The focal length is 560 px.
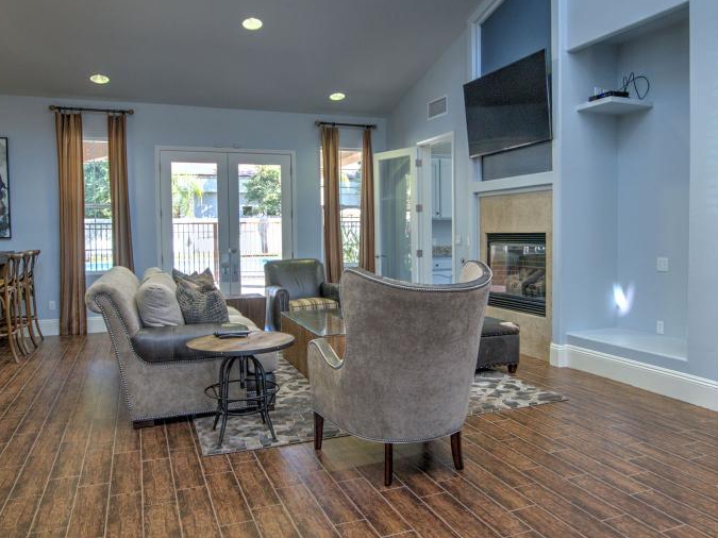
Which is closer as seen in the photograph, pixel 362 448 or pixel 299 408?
pixel 362 448

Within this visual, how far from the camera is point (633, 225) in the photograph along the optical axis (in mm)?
4784

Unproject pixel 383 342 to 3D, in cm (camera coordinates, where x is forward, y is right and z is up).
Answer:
(253, 12, -33)

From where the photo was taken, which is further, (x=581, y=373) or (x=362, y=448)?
(x=581, y=373)

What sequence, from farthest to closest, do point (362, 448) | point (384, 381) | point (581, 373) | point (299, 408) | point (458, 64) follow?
point (458, 64) > point (581, 373) > point (299, 408) > point (362, 448) > point (384, 381)

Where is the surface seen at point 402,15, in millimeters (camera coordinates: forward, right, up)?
(5865, 481, 2718)

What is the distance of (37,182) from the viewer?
7263mm

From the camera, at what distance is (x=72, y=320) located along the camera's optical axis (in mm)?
7241

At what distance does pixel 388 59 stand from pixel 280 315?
3397mm

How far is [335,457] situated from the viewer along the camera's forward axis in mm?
3076

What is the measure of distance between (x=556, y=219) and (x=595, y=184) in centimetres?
49

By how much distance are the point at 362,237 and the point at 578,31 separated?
4454 millimetres

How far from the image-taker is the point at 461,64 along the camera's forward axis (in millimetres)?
6419

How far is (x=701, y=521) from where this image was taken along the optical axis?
2.27 meters

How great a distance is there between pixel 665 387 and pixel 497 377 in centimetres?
124

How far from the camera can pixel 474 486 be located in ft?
8.79

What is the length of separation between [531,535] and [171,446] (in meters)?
2.10

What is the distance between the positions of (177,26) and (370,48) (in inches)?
83.5

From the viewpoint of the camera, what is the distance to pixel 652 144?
4556 mm

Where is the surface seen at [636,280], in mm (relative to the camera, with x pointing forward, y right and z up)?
(4791, 2457, -94)

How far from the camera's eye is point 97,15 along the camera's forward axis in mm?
5541

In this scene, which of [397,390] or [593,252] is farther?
[593,252]

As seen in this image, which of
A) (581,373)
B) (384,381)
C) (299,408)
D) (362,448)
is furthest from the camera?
(581,373)
